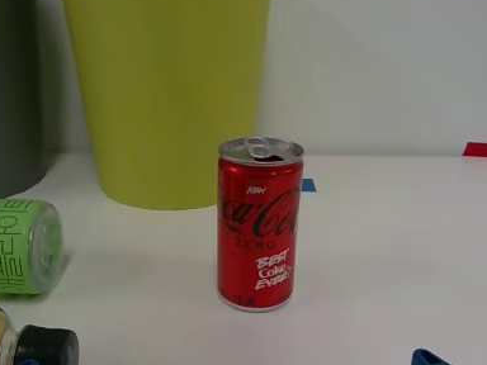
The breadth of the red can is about 2.0 inches.
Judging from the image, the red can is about 4.4 inches long.
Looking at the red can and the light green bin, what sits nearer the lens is the red can.
